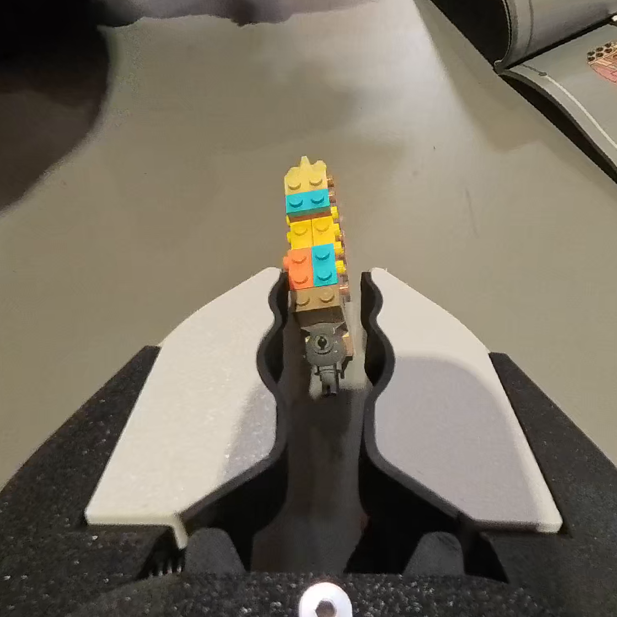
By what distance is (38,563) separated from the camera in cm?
5.9

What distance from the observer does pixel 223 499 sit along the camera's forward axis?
6.7 centimetres

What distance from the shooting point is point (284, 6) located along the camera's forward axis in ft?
0.907

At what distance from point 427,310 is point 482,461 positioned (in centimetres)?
4.4

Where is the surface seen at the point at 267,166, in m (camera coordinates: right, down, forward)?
(-0.019, -0.071, 0.223)

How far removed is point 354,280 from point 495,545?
134 millimetres

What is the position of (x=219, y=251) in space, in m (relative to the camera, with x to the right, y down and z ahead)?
(-0.040, -0.027, 0.207)

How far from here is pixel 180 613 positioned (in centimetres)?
5.1

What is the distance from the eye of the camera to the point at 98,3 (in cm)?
32.0

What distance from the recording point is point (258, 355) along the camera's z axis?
93 mm

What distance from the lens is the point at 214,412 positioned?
0.080m

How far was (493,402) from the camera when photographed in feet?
0.270

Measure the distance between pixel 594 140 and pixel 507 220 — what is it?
50mm

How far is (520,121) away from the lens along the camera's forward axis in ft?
0.668

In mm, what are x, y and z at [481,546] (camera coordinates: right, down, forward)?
(25, 33, 62)
